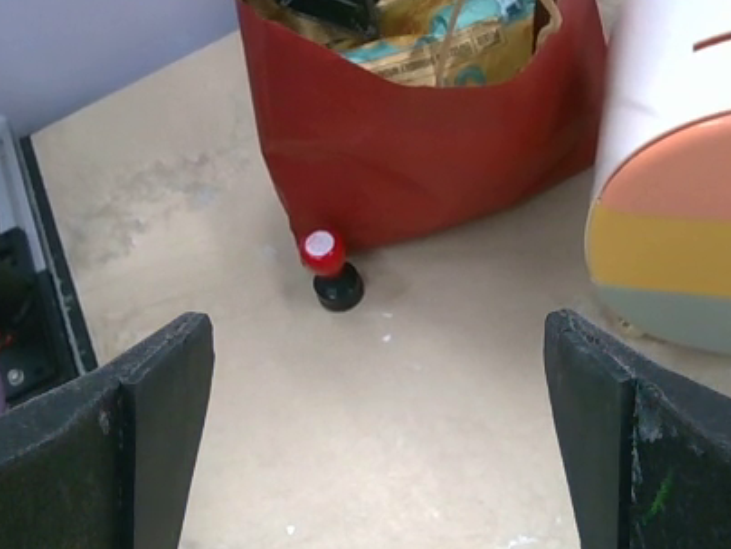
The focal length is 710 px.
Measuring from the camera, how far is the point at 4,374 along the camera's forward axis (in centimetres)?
64.2

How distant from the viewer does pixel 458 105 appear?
0.422 meters

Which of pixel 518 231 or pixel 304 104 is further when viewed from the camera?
pixel 518 231

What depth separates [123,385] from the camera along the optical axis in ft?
0.338

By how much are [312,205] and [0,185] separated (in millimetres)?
434

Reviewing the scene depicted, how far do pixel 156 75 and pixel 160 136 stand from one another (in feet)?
0.362

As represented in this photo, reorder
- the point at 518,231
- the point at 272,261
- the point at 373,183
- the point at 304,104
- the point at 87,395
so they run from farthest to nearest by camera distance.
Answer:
the point at 272,261 > the point at 518,231 > the point at 373,183 > the point at 304,104 > the point at 87,395

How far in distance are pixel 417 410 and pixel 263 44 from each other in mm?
291

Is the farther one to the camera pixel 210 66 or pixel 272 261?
pixel 210 66

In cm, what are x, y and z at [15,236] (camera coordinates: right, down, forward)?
(-36.2, -4.0, 73.7)

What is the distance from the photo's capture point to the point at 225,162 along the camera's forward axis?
74.6 cm

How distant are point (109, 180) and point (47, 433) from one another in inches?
29.01

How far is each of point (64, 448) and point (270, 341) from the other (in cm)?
53.5

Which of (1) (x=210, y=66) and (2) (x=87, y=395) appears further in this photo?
(1) (x=210, y=66)

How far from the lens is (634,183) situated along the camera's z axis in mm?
381

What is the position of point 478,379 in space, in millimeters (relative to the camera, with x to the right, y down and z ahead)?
(88, 81, 554)

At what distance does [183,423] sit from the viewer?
0.129 m

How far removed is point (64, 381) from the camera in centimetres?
62.9

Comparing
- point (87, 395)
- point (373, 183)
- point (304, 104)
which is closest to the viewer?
point (87, 395)

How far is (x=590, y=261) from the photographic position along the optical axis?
451 mm

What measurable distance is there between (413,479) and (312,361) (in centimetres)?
13.2

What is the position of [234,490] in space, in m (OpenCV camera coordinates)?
(-0.100, 0.164, 0.549)

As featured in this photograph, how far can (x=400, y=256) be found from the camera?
0.632 m
